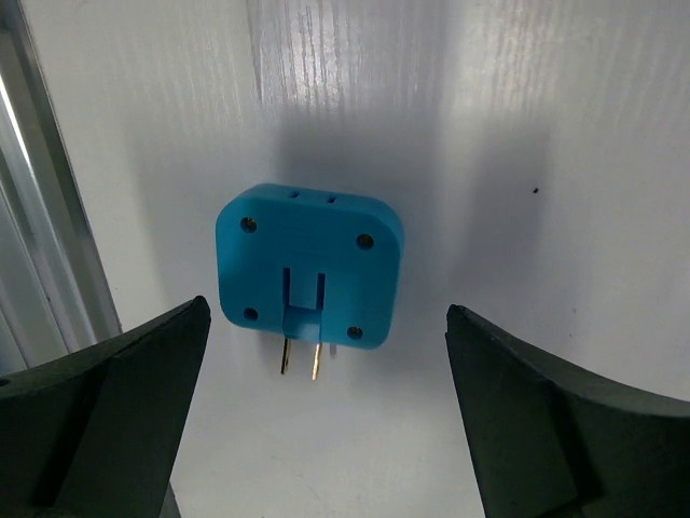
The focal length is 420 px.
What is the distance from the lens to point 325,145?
5.64 inches

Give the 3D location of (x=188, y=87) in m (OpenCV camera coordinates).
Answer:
(-0.053, -0.060, 0.144)

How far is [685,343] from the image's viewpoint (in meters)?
0.149

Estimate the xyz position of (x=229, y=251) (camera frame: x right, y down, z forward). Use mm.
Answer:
(-40, -3, 148)

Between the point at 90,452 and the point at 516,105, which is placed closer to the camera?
the point at 90,452

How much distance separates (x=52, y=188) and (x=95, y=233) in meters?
0.024

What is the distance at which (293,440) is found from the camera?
20.8cm

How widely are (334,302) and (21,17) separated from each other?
0.146 meters

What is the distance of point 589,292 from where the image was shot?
14.8 cm

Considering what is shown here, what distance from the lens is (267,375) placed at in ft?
0.631

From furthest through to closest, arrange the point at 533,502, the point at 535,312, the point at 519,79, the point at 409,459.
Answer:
the point at 409,459
the point at 535,312
the point at 519,79
the point at 533,502

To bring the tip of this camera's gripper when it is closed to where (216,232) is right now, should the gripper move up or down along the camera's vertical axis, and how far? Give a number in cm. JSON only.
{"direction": "up", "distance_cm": 2.8}

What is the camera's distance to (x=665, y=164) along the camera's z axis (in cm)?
12.7

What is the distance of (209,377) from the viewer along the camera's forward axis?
0.200 m

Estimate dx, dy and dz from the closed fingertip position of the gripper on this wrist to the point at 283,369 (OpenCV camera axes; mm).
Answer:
(-20, 29, 32)

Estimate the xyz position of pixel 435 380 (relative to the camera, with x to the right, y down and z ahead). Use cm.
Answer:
(3.8, 5.0, 17.6)

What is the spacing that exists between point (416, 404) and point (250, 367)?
0.076 meters

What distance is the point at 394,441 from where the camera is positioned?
19.6cm

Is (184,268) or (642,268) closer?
(642,268)

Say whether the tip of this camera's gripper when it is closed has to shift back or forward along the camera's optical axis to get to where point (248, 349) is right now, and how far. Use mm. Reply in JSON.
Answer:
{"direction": "forward", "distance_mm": 39}

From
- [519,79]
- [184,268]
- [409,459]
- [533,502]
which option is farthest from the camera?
[409,459]

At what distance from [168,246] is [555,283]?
0.491 feet

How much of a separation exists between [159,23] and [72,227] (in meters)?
0.093

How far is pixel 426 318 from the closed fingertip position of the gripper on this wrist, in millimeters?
41

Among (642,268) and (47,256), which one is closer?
(642,268)

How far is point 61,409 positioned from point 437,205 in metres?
0.118

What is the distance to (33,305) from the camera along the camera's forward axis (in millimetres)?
197
